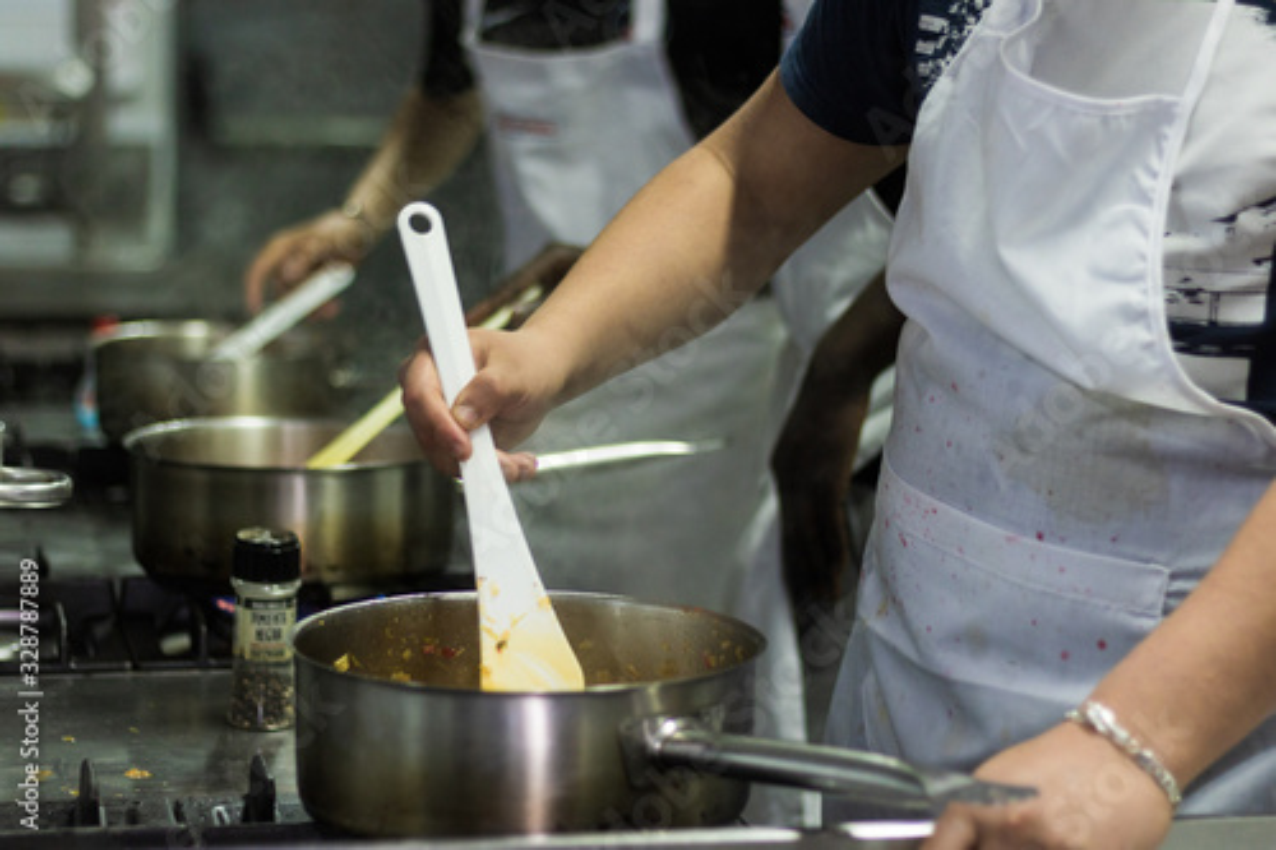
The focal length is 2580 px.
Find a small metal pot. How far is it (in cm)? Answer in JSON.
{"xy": [284, 493], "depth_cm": 184.5}
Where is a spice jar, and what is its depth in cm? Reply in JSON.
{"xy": [264, 629], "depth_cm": 170.6}
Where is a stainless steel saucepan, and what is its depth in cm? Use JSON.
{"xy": [555, 741], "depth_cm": 137.4}
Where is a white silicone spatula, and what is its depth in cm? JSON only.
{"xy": [486, 491], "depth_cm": 158.9}
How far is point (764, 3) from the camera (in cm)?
250.0
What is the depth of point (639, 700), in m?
1.383
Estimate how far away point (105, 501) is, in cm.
230.7
